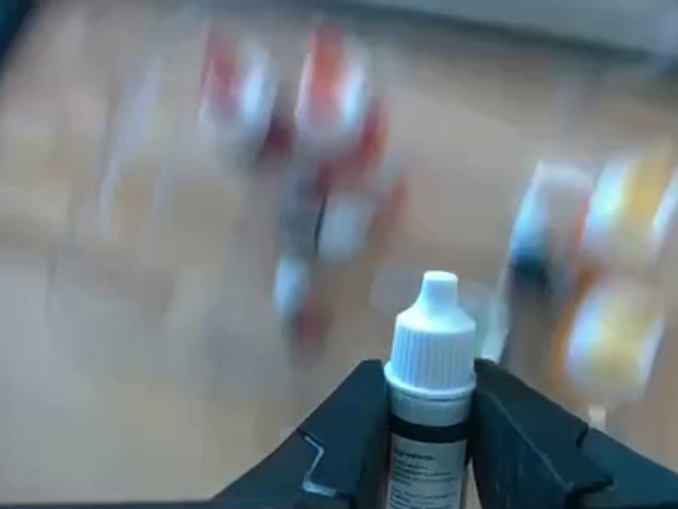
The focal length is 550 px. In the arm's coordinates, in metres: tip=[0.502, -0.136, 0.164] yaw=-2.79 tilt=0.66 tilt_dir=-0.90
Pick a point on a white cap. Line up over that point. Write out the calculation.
White cap: pixel (430, 372)
Going straight down, the gripper lands at: (439, 392)
Offset right in the picture ≈ 0.002 m
Offset up in the picture ≈ 0.002 m
Picture right, in the arm's axes = (cos(yaw), sin(yaw)) = (cos(-2.79), sin(-2.79)) = (-0.939, -0.344)
Picture up, in the arm's axes = (-sin(yaw), cos(yaw)) = (0.344, -0.939)
Move = offset right × picture right + offset up × picture up = 0.002 × (-0.939, -0.344) + 0.002 × (0.344, -0.939) = (-0.001, -0.003) m
Goal = tip + move = (0.502, -0.136) + (-0.001, -0.003) = (0.501, -0.139) m
Distance to move = √((-0.001)² + (-0.003)²) = 0.003 m
Lined up to begin with (within 0.02 m)? 0.003 < 0.02, so yes
